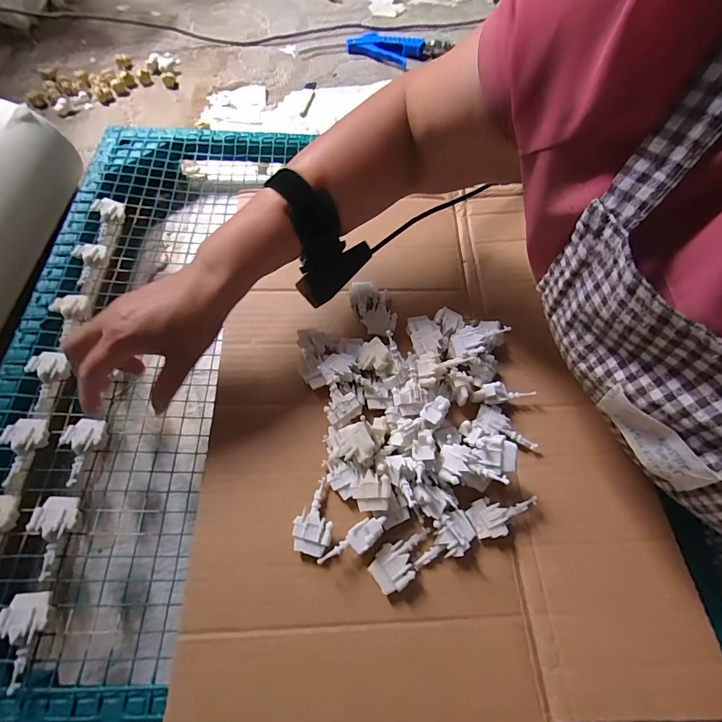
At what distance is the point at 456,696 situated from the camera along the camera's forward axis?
254 mm

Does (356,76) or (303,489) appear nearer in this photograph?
(303,489)

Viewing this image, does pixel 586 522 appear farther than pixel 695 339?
Yes

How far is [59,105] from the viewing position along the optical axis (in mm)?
586

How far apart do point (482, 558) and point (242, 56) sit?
2.830 feet

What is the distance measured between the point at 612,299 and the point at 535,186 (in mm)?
81

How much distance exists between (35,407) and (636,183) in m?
0.45

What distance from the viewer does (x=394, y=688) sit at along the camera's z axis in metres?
0.25

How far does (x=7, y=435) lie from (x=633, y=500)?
20.04 inches

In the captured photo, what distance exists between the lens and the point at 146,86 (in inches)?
25.17

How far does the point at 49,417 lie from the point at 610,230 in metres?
0.43

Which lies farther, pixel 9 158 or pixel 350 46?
pixel 350 46

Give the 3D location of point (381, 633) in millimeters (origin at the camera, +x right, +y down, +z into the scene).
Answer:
(14, 191, 267)

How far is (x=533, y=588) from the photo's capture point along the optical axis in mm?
289

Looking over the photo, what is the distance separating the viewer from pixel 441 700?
0.25 m

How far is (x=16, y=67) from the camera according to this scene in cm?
64.7

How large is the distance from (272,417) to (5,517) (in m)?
0.20

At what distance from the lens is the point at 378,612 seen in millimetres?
273

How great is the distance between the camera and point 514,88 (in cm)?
20.9

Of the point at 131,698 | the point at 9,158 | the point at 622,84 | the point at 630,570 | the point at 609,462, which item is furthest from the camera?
the point at 9,158

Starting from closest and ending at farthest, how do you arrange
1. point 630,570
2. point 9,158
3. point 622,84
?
point 622,84, point 630,570, point 9,158

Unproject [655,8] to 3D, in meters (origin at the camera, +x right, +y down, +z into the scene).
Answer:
(0.112, -0.134, 0.145)

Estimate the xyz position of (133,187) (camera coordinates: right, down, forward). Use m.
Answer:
(-0.270, -0.206, 0.452)
